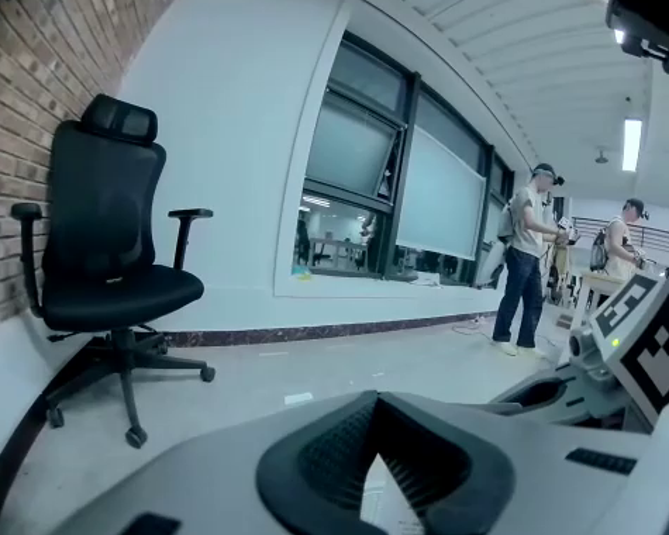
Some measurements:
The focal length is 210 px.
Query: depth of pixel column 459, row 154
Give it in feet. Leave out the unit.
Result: 7.7
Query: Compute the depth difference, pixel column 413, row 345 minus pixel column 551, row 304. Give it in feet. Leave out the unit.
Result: -4.9
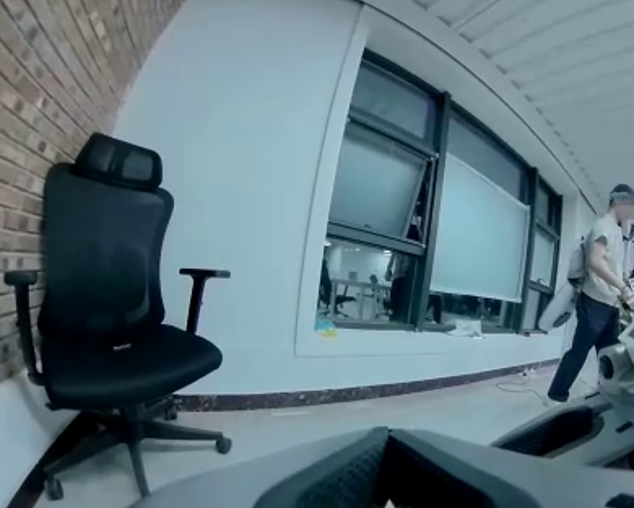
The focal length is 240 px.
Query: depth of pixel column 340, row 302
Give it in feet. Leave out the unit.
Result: 5.8
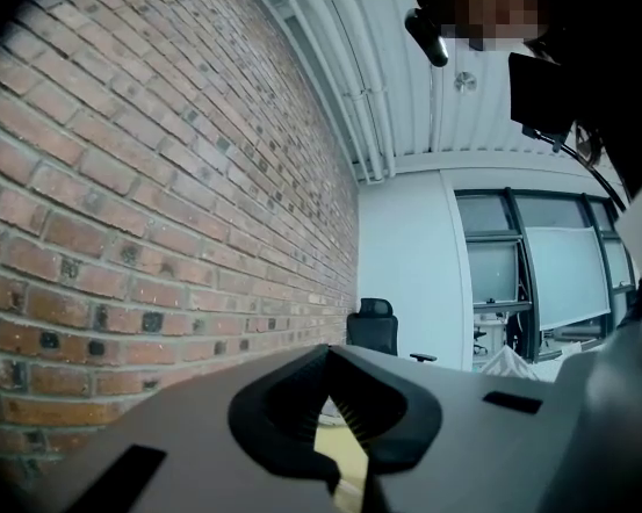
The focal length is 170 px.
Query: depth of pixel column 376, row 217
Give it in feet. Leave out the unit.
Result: 6.5
